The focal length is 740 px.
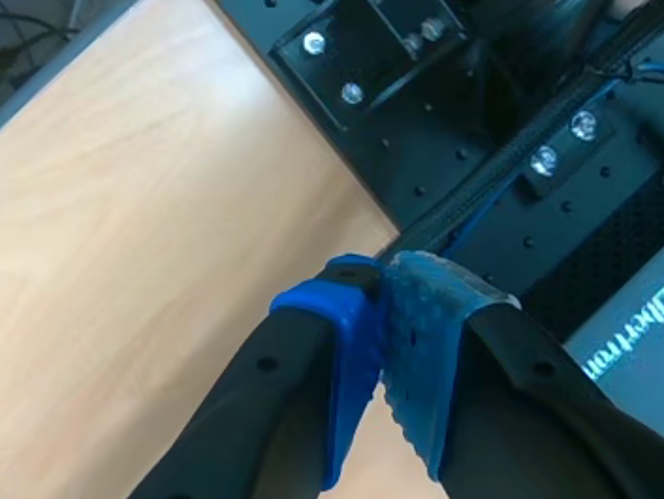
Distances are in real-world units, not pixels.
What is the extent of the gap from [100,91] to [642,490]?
13.21 inches

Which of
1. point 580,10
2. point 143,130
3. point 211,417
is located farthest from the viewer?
point 143,130

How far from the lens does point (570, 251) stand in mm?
403

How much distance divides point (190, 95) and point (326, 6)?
80 mm

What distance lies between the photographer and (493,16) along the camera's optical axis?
310mm

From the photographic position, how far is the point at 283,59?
36.6 centimetres

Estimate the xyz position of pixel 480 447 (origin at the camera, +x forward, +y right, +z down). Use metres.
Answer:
(0.100, 0.020, 0.027)

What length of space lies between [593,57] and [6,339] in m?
0.290

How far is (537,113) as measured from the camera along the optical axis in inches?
13.19

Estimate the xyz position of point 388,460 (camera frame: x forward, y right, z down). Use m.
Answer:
(0.390, 0.030, 0.112)

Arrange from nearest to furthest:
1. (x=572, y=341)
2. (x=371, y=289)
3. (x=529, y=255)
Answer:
(x=371, y=289), (x=572, y=341), (x=529, y=255)

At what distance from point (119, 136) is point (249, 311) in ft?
0.352

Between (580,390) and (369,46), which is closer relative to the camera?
(580,390)

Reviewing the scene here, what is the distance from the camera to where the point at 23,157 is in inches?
13.75

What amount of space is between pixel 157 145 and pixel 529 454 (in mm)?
308

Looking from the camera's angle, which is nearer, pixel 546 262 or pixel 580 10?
pixel 580 10

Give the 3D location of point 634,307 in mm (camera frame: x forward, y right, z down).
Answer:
(335, 136, 26)

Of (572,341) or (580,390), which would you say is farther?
(572,341)

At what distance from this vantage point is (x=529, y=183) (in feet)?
1.275

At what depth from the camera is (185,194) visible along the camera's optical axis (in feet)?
1.208

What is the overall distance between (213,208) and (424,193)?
0.109 metres

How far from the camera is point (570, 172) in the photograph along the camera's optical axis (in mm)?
396

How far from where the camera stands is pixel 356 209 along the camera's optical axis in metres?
0.388
